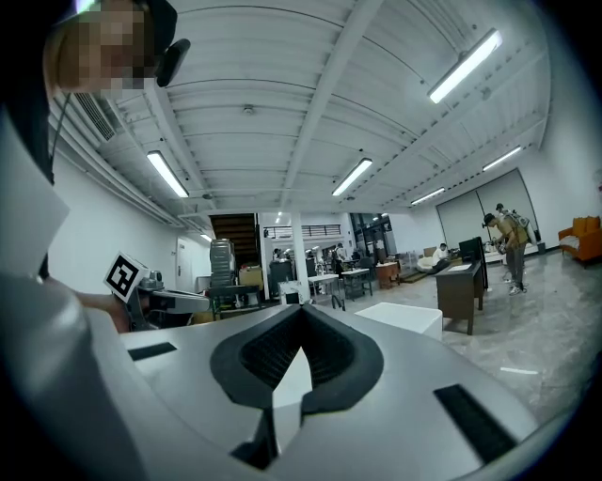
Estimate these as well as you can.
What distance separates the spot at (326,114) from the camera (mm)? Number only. 1472
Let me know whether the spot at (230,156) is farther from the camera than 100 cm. Yes.
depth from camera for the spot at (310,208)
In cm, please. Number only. 403.7
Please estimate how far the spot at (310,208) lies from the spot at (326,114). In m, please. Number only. 2.672
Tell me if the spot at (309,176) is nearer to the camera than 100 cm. No.
